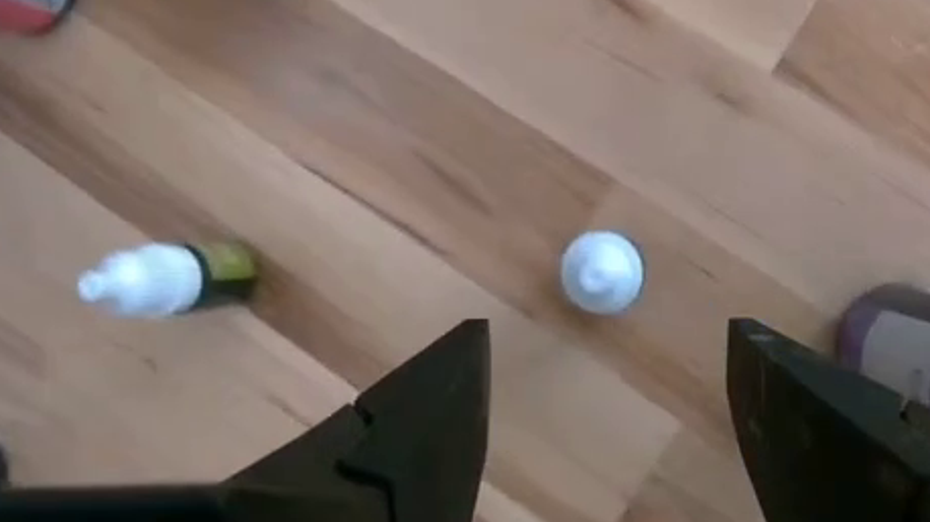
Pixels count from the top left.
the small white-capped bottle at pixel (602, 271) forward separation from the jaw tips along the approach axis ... 2.4cm
